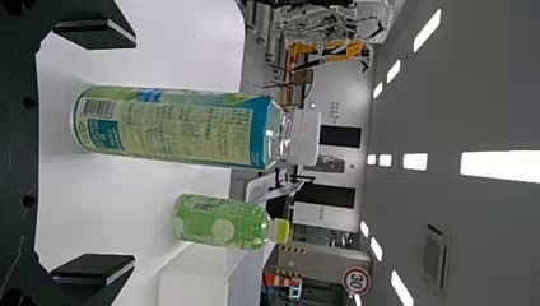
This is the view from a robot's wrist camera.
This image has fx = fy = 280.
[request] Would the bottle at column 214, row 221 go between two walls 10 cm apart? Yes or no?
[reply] yes
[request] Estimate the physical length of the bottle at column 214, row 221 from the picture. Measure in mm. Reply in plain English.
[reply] Measured end to end, the bottle at column 214, row 221 is approximately 158 mm.
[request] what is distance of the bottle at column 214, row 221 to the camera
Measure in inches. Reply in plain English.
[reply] The bottle at column 214, row 221 lies at roughly 14.0 in from the camera.
